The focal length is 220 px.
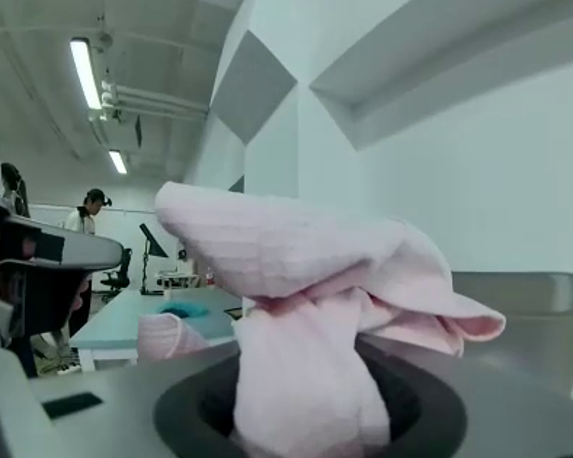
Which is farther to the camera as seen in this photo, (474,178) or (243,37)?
(243,37)

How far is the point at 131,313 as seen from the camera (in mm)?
926

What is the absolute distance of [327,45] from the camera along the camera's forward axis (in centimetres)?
44.1

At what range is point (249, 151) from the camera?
80.3cm

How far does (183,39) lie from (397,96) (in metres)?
2.341

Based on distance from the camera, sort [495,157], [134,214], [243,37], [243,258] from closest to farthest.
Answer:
[243,258], [495,157], [243,37], [134,214]

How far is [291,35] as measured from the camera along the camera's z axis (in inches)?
20.16

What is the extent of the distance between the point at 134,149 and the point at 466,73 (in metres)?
4.518

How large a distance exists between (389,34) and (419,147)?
9.81 inches

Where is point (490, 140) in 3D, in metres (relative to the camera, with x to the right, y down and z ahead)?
(0.357, -0.160, 0.276)

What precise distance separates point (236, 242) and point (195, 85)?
315.6 cm

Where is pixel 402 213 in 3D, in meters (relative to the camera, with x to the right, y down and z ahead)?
(0.255, -0.036, 0.443)

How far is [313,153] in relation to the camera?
49.5cm

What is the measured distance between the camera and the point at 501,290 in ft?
0.827

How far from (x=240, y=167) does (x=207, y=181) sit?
989 millimetres

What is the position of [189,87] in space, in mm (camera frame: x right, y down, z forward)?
(-1271, -1792, 2447)

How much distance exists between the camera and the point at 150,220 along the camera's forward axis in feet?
16.494

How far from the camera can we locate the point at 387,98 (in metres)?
0.474

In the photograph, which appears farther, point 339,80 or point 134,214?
point 134,214

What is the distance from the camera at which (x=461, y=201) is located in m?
0.329

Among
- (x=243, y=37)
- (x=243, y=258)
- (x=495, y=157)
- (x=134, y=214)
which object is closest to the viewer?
(x=243, y=258)

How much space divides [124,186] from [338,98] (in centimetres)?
594.2
